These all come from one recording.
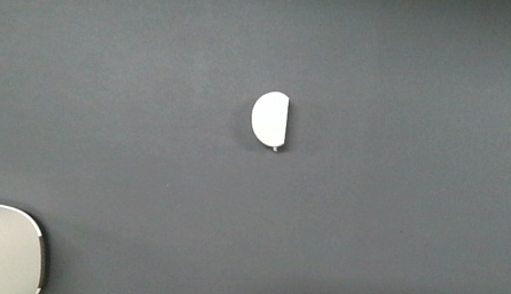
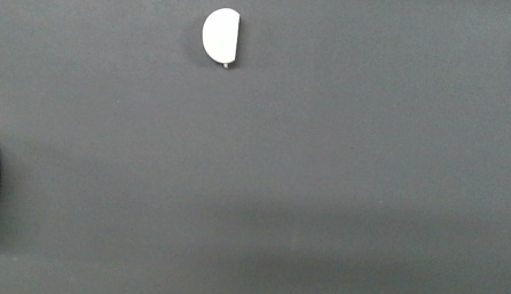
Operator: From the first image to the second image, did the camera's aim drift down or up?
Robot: down
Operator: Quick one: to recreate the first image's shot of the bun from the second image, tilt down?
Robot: no
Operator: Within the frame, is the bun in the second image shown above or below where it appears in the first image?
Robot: above
